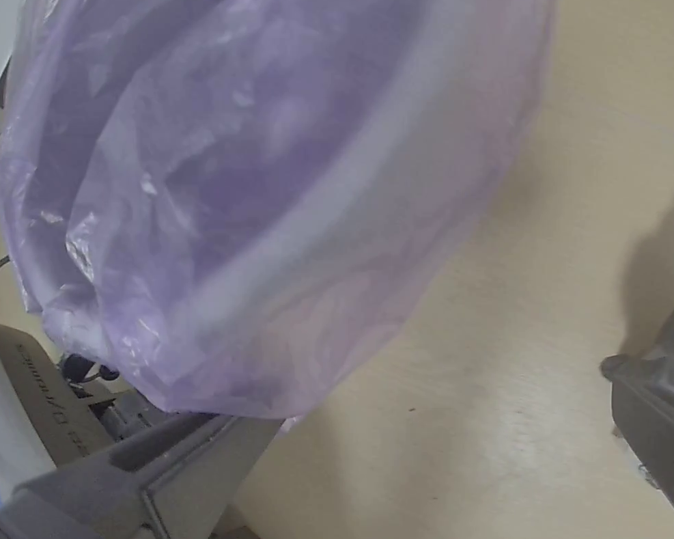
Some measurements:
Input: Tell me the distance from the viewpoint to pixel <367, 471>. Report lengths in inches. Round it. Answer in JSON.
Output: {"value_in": 12}
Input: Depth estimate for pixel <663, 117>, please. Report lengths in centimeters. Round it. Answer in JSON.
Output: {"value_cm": 21}
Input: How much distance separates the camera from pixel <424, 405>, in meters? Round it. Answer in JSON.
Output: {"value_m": 0.30}
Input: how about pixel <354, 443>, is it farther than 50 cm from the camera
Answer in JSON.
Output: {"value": false}
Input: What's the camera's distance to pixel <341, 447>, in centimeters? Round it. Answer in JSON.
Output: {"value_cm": 33}
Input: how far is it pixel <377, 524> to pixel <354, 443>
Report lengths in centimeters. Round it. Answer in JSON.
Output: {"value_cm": 9}
